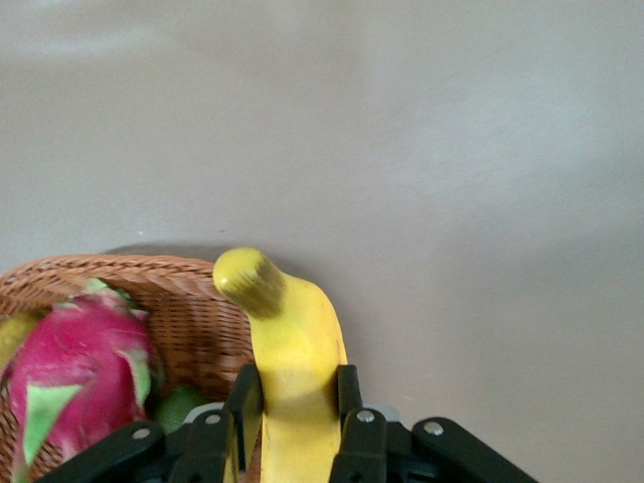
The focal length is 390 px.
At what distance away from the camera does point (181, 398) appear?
0.345 m

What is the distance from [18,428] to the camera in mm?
282

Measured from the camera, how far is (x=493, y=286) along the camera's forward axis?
364 mm

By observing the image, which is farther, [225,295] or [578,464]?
[578,464]

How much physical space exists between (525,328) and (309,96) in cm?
29.9

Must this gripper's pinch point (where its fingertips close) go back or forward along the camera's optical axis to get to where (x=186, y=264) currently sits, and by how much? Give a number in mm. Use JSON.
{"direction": "forward", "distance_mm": 155}

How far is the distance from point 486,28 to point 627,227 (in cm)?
22.1

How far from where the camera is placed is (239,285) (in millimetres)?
136

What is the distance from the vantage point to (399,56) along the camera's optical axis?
1.165ft

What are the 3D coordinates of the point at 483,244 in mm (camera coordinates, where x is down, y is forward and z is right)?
(1, 362, 148)

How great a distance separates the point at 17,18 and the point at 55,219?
0.650ft

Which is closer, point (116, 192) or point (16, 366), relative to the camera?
point (16, 366)

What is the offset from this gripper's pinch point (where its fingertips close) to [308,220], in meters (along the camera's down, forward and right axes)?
(-0.081, 0.209, -0.005)

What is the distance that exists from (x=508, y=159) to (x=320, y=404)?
0.301 metres

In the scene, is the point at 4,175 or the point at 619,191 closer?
the point at 619,191

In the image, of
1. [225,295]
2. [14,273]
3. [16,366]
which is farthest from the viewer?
[14,273]

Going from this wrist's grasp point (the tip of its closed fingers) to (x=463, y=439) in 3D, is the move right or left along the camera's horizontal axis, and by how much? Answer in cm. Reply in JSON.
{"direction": "right", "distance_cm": 4.8}

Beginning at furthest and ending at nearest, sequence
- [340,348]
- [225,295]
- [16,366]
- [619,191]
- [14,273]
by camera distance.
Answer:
[619,191] > [14,273] > [16,366] > [340,348] > [225,295]

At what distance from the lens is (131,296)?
0.376 m

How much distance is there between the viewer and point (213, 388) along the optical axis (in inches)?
14.94

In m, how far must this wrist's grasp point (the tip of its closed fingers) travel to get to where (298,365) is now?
0.024

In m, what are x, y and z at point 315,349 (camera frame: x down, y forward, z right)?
(0.040, 0.146, -0.003)

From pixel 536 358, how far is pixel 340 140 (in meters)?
0.277

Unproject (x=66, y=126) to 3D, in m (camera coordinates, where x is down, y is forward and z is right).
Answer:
(-0.116, 0.384, -0.256)

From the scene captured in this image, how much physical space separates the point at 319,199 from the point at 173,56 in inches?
7.74

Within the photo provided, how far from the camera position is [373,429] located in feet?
0.360

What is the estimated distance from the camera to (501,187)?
1.169ft
